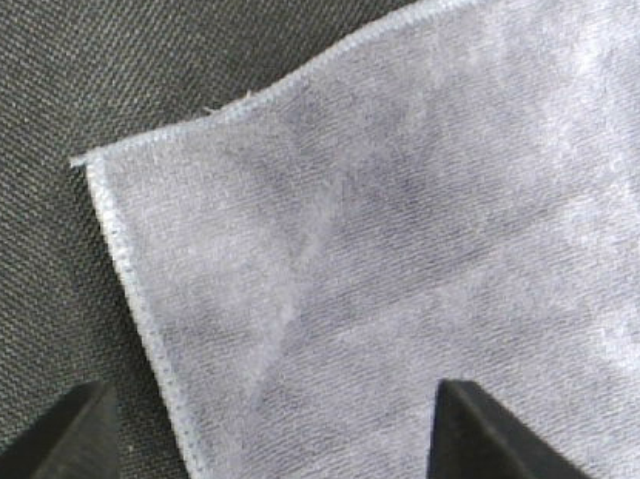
1. Need the left-right offset of the towel near 477,242 wrt the fingertips.
58 mm to the right
2. How far forward until the jaws are level with the towel near 477,242?
around 95 mm
